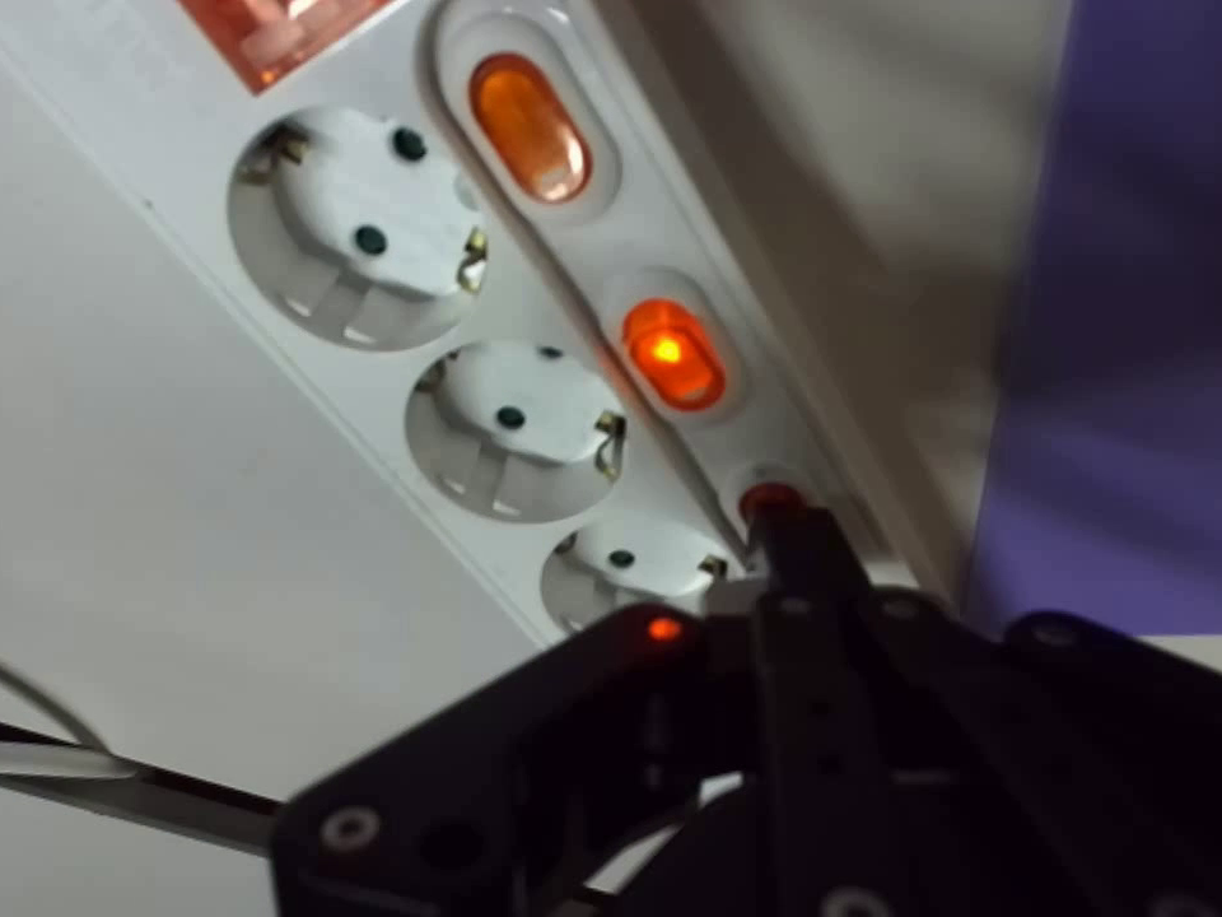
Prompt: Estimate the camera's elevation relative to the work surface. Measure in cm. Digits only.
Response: 17.0

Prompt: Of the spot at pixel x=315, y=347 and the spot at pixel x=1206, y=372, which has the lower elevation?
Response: spot at pixel x=1206, y=372

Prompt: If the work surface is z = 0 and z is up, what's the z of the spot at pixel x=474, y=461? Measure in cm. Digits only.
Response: 2.8

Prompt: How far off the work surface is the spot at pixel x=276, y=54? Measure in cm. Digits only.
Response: 3.7

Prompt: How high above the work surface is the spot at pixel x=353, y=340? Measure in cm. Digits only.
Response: 3.5

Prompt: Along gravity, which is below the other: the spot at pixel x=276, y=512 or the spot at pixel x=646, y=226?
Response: spot at pixel x=276, y=512

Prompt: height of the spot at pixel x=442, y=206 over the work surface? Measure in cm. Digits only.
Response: 2.6

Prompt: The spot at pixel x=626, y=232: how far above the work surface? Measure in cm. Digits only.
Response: 3.5

